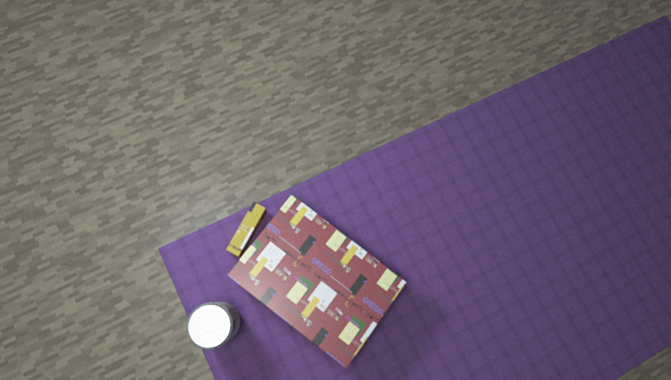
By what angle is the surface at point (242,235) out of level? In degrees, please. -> 0°.
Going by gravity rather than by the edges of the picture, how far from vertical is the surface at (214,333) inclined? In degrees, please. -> 90°.
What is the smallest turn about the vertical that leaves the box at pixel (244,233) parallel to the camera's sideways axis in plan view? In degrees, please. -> 63°.
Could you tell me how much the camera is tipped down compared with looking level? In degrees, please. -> 76°.
